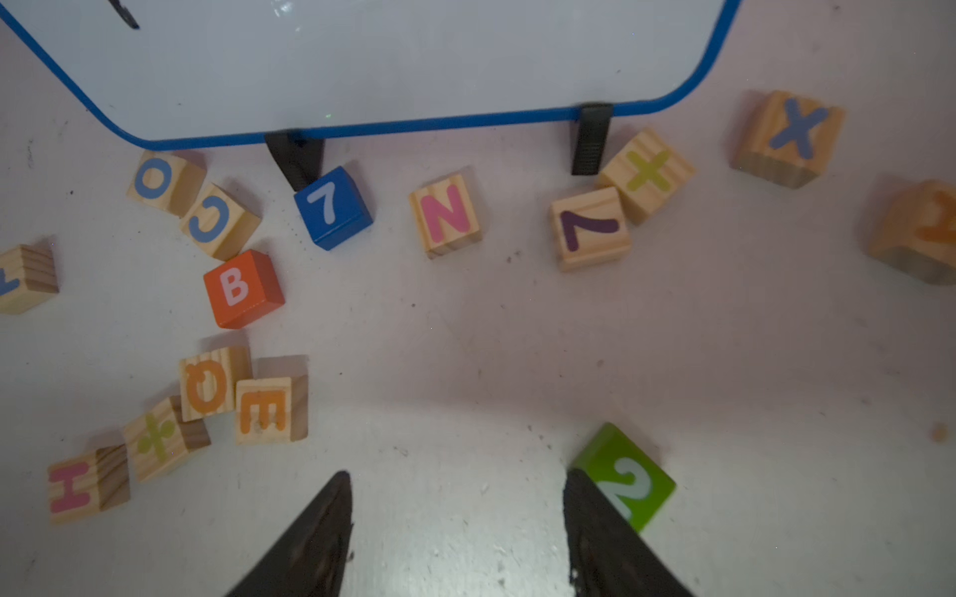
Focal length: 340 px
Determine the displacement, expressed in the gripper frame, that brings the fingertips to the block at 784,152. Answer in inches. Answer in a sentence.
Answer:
The TCP reaches the block at 784,152 after a tool-frame translation of 5.7 inches right, 3.0 inches up and 4.0 inches forward.
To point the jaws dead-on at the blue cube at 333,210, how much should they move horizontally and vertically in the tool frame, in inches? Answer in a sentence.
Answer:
The sideways and vertical offset from the gripper's axis to the blue cube at 333,210 is 2.8 inches left and 1.9 inches up.
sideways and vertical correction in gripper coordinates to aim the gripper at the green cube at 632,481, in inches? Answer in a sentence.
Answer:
Aligning the claw with the green cube at 632,481 in the gripper's frame takes 2.7 inches right and 1.4 inches down.
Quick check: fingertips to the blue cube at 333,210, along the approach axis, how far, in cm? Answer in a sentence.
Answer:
In the pointing direction, the distance still to close between the jaws and the blue cube at 333,210 is 11.3 centimetres.
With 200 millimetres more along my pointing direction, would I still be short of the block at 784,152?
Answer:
no
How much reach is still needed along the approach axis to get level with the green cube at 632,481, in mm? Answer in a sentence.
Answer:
The fingertips would come level with the green cube at 632,481 after a forward move of 29 millimetres.
